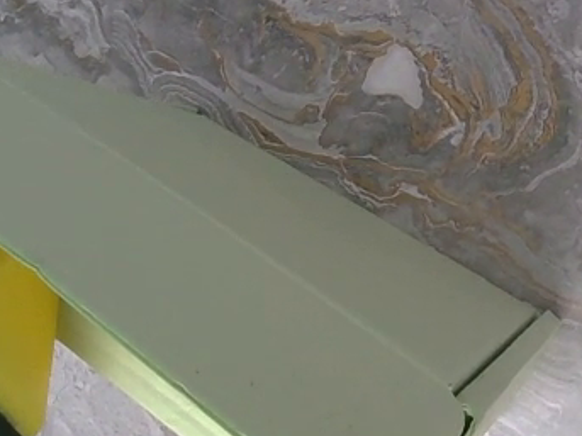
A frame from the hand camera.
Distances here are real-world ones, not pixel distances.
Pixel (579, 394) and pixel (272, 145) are one hundred thirty-three millimetres apart.
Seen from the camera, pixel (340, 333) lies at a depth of one hundred seventeen millimetres.
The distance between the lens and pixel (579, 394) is one hundred ninety millimetres.
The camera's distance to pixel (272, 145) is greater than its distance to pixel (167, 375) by one hundred forty-six millimetres.
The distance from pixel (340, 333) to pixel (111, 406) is two hundred one millimetres.
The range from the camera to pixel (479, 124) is two hundred two millimetres.
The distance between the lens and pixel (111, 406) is two hundred eighty-nine millimetres.
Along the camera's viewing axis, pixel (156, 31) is two hundred sixty-four millimetres out.
